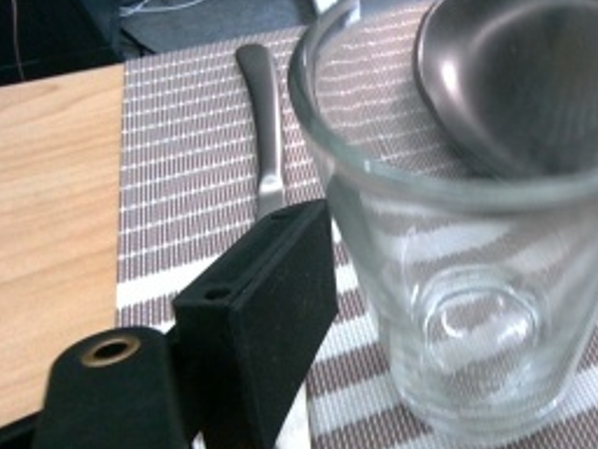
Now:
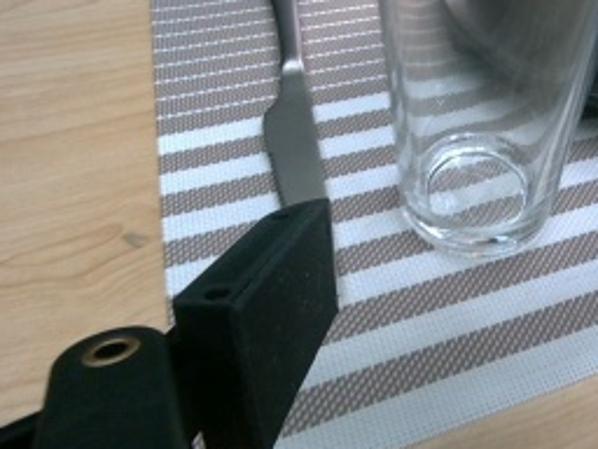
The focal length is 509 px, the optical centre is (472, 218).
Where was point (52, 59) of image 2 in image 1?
[10, 185]
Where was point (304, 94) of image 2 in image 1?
hidden
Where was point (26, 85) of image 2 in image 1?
out of view
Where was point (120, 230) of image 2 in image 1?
hidden
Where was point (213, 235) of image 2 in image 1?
hidden
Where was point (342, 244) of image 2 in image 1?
[323, 428]
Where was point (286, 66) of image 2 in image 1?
[263, 184]
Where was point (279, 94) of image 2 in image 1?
[254, 221]
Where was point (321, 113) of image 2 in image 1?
hidden
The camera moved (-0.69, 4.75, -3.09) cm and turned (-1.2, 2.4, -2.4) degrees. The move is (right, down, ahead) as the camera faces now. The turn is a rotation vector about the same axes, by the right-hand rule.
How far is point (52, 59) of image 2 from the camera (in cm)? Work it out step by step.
In image 1: (10, 185)
Lens distortion: small
Without the rotation = (10, 185) rotated by (1.2, -2.4, 2.4) degrees = (-29, 152)
Disparity in y = 152 - 59 = 93 px
Pixels from centre = 152 - 218 = -66 px
Depth = (focal length × move down - pixels from centre × move ahead) / disparity = (509 × 4.75 - (-66) × (-3.09)) / 93 = (2417.75 - 203.94) / 93 = 2213.81 / 93 = 23.8 cm
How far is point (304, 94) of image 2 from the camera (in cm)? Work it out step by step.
In image 1: hidden, so can't triangulate
Depth ≈ 22.1 cm
